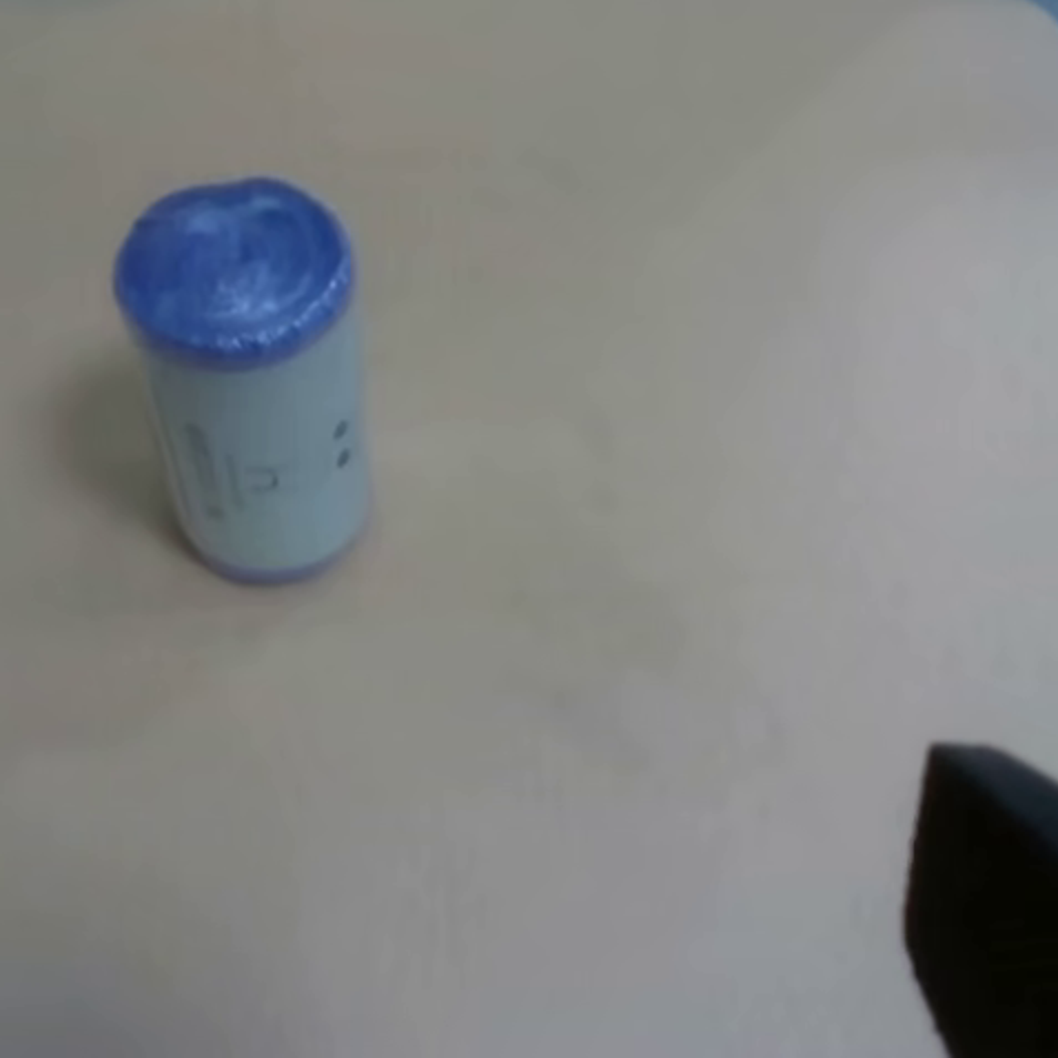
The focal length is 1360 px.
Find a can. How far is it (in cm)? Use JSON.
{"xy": [253, 391], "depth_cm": 36.3}
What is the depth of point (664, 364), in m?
0.507
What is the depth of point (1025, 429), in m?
0.501
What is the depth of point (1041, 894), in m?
0.104
